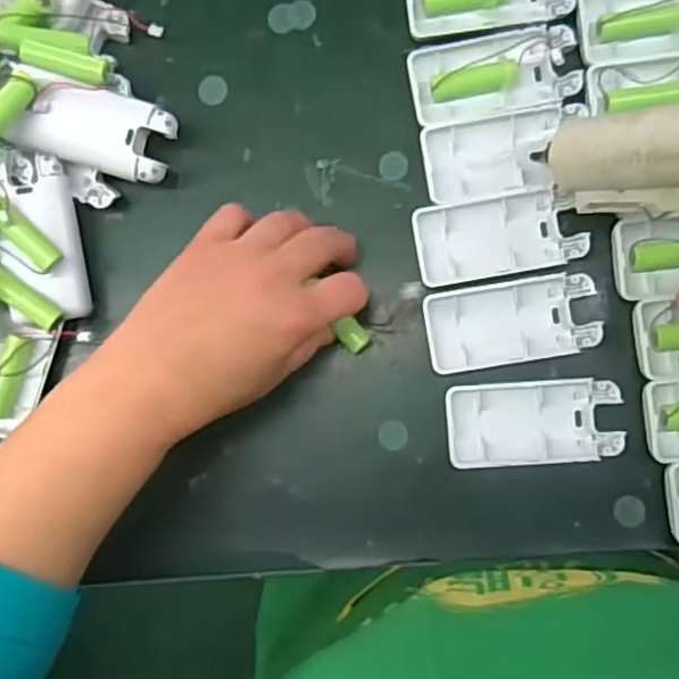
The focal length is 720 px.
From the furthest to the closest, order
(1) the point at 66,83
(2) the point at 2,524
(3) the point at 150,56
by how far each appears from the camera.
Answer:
1. (3) the point at 150,56
2. (1) the point at 66,83
3. (2) the point at 2,524

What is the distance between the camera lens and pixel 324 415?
0.424 m

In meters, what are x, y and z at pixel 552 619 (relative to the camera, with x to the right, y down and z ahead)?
(0.089, 0.117, 0.303)

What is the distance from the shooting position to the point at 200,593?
1351mm

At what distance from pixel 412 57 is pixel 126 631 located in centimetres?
111.6

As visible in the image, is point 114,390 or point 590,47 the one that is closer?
point 114,390

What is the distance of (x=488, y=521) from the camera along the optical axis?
1.368ft

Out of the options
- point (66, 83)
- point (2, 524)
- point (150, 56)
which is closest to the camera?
point (2, 524)

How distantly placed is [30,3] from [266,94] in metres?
0.142

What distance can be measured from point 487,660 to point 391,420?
158mm

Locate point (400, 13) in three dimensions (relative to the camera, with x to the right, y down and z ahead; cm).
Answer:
(3.7, -19.4, 42.9)

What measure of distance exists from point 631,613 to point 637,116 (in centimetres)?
22.5

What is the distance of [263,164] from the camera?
438 mm

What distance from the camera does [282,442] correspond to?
0.422 metres

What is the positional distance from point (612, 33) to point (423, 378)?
0.747 feet

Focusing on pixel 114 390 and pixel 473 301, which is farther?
pixel 473 301

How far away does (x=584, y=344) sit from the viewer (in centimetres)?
40.6

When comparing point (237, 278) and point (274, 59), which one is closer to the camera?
point (237, 278)

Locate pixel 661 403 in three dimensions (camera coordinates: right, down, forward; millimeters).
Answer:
(183, 36, 409)

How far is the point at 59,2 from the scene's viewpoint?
42.3cm

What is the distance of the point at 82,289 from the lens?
42.4cm

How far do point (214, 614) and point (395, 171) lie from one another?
1.001 meters

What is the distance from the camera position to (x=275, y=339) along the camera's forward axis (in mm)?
347
